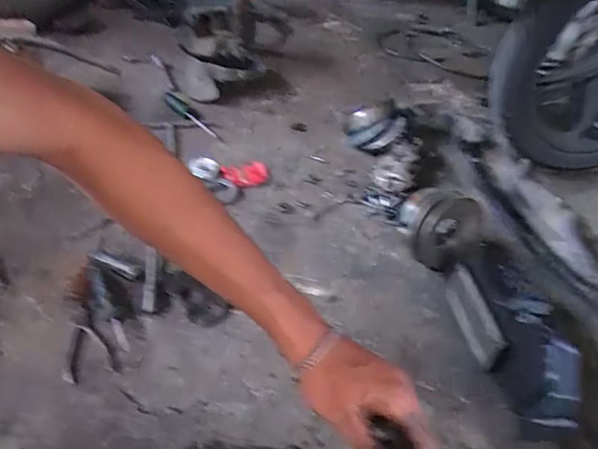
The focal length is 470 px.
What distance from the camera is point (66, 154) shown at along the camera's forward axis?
315 mm

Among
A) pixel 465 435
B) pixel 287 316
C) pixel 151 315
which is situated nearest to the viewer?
pixel 287 316

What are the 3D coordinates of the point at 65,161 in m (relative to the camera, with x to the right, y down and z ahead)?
(-0.161, -0.044, 0.321)

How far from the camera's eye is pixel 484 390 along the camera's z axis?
617 millimetres

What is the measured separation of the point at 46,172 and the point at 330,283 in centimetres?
54.1

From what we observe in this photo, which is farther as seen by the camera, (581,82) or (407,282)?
(581,82)

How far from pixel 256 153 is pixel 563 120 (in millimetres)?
658

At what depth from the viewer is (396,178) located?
3.100 ft

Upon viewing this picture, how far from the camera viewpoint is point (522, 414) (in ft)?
1.894

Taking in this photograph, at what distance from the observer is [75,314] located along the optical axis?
66.1 centimetres

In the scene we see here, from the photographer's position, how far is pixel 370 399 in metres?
0.340

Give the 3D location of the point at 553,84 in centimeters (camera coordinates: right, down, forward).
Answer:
(50.8, -27.8, 93.0)

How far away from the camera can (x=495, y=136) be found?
3.263ft

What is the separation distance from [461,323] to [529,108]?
607 mm

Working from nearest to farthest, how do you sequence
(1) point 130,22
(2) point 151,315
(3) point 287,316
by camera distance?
(3) point 287,316 → (2) point 151,315 → (1) point 130,22

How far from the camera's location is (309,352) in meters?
0.358

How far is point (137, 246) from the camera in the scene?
2.494ft

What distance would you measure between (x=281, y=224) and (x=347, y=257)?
0.145 m

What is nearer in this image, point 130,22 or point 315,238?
point 315,238

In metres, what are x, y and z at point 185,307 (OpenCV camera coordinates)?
(-0.169, 0.123, 0.693)

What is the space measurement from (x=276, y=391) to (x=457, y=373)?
254mm

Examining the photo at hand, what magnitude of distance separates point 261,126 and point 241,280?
80.5 cm

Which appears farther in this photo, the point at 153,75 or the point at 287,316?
the point at 153,75
